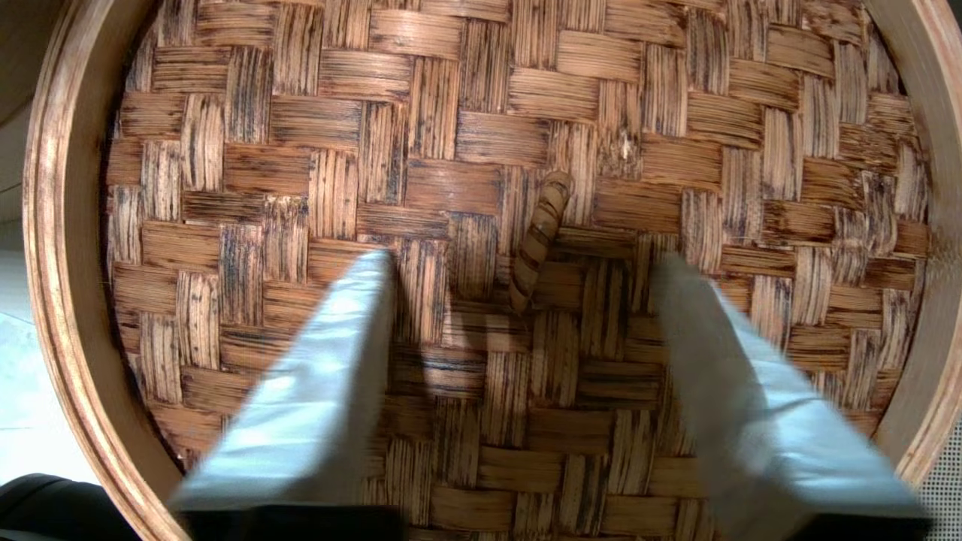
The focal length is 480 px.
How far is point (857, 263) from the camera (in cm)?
14.5
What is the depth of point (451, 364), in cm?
14.0
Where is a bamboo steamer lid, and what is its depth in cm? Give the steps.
Position in the image: (339, 126)
Edges: (107, 270), (923, 270)
Span in the image = 923 - 107 = 816 px
True span: about 24.9 cm
Distance = focal length * true span / span in the image = 480 * 24.9 / 816 = 14.6 cm
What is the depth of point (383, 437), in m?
0.14
